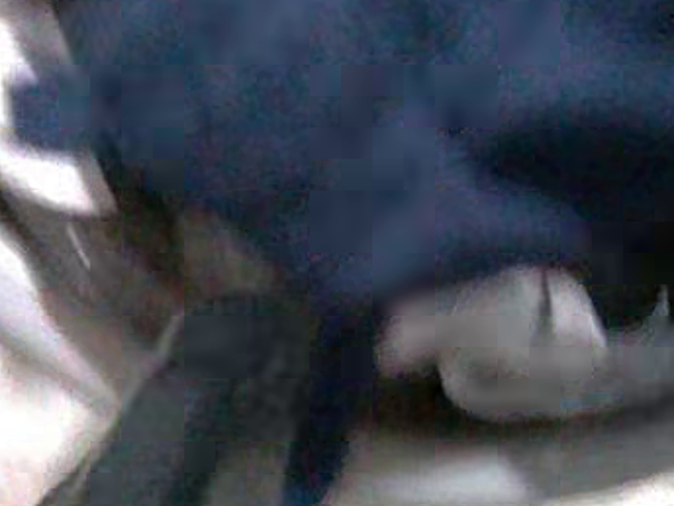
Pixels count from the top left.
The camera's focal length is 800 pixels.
how far away is the navy cloth at column 551, row 69 from the spot at pixel column 529, row 465
Answer in cm. 9.3 centimeters
How far does the camera sit from the navy cloth at column 551, row 69? Answer in cm. 9.0 centimeters
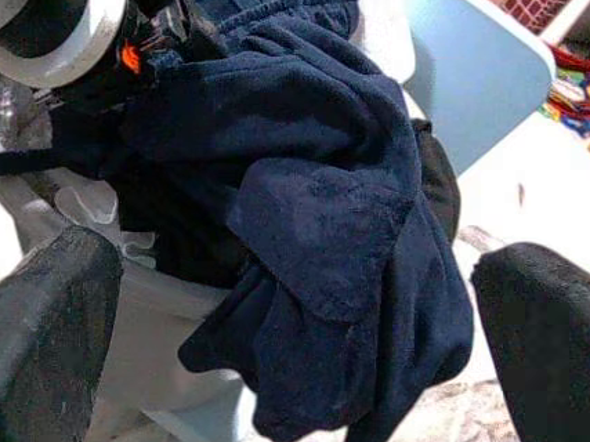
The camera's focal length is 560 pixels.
how far away is the spot at pixel column 297, row 413 from the navy garment at column 329, row 203
Answer in cm. 9.8 centimeters
How far does the camera sit from the spot at pixel column 134, row 200? Answer in cm. 30.3 centimeters
